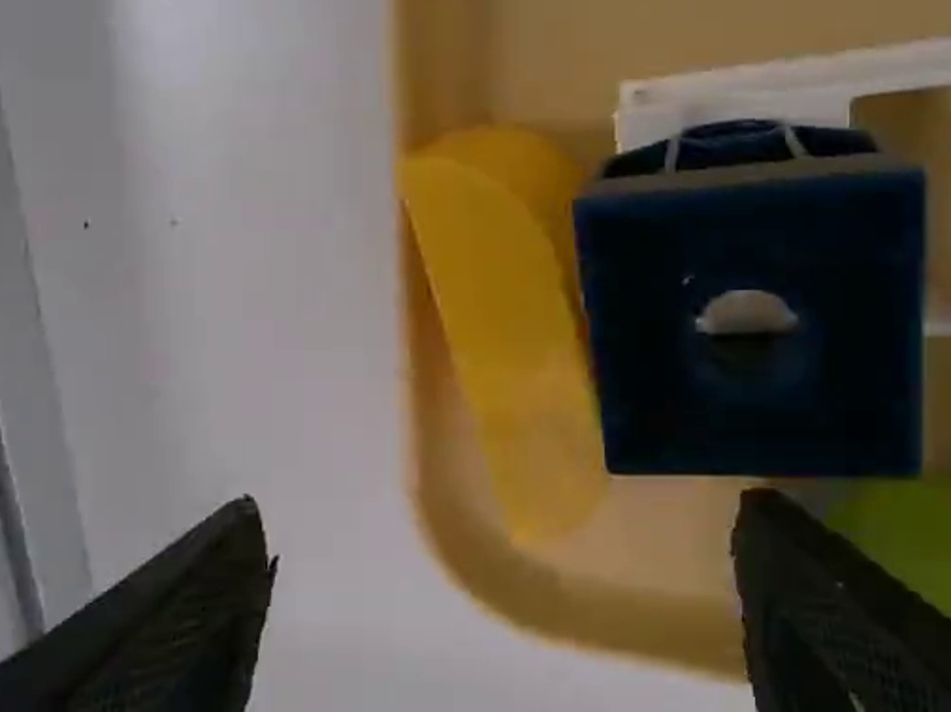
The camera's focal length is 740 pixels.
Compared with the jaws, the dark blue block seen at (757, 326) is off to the right.
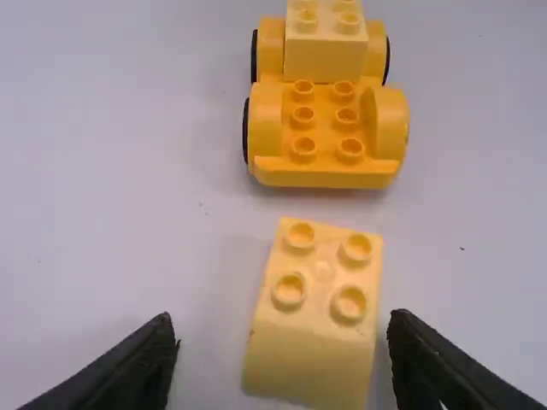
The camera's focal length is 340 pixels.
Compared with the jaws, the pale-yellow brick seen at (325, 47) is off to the right.
